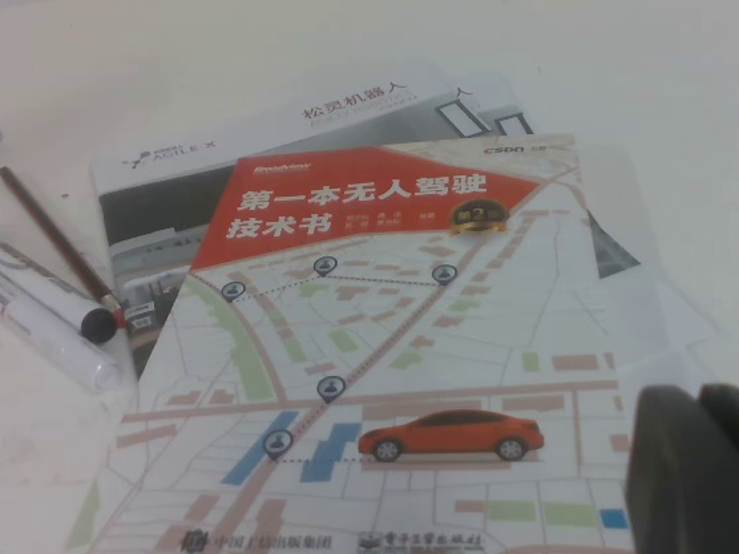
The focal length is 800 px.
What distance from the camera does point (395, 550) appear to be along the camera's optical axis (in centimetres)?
24.1

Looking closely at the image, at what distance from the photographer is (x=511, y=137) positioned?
0.422m

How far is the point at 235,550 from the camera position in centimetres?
25.0

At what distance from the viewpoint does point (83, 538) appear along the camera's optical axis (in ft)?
0.866

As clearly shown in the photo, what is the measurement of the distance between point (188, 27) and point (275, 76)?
0.148 metres

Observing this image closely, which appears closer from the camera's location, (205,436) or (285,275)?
(205,436)

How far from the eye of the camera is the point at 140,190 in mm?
471

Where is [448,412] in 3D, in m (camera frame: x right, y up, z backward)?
(0.028, -0.048, -0.283)

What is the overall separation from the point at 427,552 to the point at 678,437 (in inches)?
6.27

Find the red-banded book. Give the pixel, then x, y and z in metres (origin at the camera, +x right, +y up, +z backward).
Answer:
(398, 367), at (0.011, -0.035, -0.305)

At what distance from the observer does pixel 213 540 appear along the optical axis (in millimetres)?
255

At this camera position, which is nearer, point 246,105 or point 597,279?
point 597,279

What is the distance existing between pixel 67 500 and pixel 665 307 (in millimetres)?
246

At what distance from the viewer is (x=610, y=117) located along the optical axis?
457 millimetres

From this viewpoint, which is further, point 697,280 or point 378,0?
point 378,0

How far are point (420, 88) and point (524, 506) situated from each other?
13.31 inches

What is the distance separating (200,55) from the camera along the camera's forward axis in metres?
0.626

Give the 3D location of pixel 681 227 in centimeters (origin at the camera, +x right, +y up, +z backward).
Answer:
(14.2, 2.2, -37.0)
